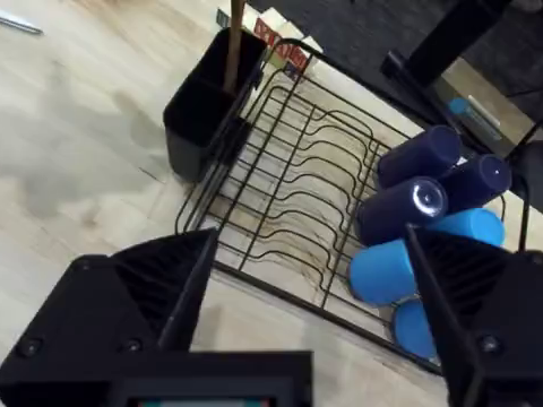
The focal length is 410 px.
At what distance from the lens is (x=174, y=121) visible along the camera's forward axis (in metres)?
0.441

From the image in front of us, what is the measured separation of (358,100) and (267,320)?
14.18 inches

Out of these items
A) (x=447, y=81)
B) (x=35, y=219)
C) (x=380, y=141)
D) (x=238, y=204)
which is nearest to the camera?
(x=35, y=219)

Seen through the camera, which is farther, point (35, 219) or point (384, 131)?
point (384, 131)

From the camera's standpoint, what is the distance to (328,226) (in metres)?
0.548

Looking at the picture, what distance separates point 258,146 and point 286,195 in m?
0.076

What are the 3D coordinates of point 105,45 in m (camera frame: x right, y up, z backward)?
(-0.212, 0.204, -0.549)

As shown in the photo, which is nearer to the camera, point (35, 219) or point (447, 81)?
point (35, 219)

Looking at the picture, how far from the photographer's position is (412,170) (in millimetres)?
516

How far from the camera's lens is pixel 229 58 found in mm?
464

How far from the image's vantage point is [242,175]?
53.9 cm

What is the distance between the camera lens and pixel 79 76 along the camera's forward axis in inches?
20.67

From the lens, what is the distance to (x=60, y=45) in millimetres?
532

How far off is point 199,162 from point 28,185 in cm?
19.4

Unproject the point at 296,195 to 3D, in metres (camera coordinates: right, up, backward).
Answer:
(0.035, 0.011, -0.552)

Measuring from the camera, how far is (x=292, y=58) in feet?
1.896

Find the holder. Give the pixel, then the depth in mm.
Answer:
[205, 107], 476 mm

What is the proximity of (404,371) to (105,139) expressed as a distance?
0.462 meters
